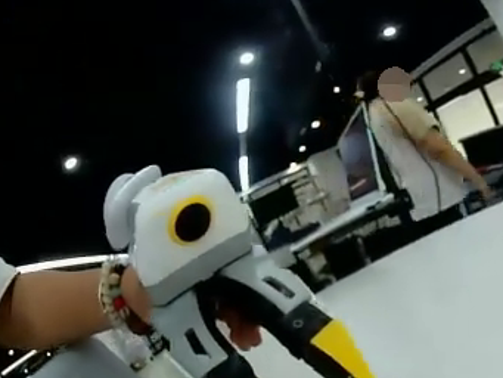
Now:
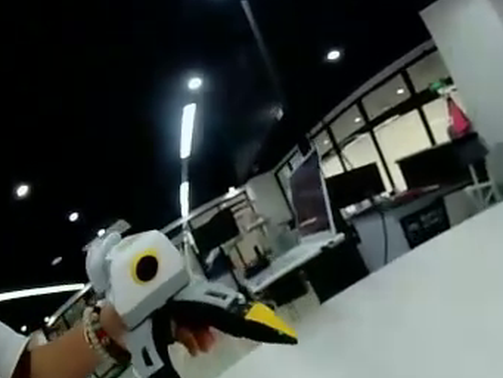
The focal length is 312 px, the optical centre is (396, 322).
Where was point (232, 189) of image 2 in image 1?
[293, 165]
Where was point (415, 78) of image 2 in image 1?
[476, 59]
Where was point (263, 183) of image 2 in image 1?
[325, 160]
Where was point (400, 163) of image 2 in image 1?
[463, 142]
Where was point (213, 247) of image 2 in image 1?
[272, 219]
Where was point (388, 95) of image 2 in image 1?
[450, 75]
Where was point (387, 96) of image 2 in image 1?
[448, 76]
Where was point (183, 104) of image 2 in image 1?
[236, 79]
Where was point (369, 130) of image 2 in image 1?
[432, 110]
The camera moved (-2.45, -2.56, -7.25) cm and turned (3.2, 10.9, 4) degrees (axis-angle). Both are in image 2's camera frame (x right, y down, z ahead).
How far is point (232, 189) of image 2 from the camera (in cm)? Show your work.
Match in image 1: (293, 165)
Lens distortion: too large to triangulate
Estimated depth ≈ 428.3 cm
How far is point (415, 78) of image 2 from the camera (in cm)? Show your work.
Match in image 1: (476, 59)
Lens distortion: too large to triangulate
Estimated depth ≈ 281.8 cm
